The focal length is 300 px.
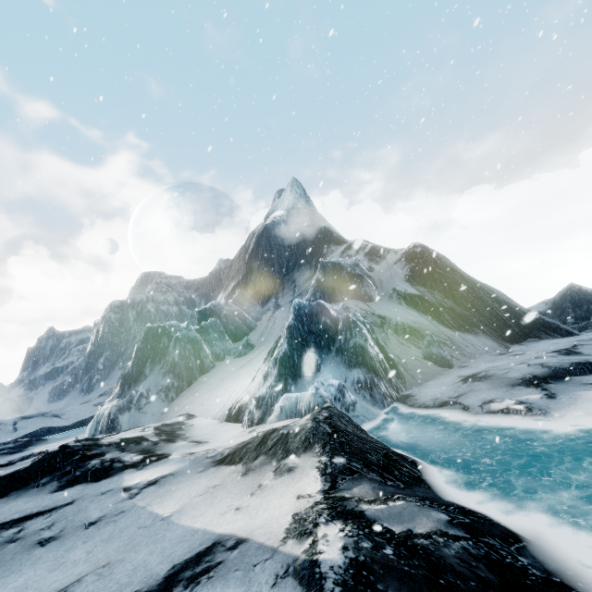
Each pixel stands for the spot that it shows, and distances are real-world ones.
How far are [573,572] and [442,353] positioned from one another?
47.8ft

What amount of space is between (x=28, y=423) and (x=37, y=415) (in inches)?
66.0

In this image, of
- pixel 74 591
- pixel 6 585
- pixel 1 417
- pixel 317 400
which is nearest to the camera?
pixel 74 591

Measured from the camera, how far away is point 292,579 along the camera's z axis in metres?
3.05

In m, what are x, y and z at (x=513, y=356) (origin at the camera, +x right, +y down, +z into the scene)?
(11.19, 3.11, 15.20)

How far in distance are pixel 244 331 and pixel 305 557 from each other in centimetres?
2779

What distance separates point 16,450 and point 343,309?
77.0ft

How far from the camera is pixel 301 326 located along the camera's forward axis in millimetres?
17156

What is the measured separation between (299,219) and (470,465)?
142ft

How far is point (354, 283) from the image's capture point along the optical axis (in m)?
24.8

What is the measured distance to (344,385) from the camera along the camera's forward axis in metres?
12.5

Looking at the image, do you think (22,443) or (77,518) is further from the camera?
(22,443)

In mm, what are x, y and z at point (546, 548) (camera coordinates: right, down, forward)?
(3229, 3253, 3820)

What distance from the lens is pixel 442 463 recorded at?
7.08 m

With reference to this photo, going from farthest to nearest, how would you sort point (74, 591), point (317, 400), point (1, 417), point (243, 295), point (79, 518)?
point (1, 417) → point (243, 295) → point (317, 400) → point (79, 518) → point (74, 591)

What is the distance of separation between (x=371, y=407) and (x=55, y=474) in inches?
426

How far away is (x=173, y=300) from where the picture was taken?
236 feet

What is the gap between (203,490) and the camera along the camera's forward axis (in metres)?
6.71

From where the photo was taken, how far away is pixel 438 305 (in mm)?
22031

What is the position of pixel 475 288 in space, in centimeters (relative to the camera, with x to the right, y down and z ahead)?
(1454, -64, 2392)

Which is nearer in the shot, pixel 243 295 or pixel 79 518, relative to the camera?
pixel 79 518

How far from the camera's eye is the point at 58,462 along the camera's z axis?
31.3 ft

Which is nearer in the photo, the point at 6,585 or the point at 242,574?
the point at 242,574
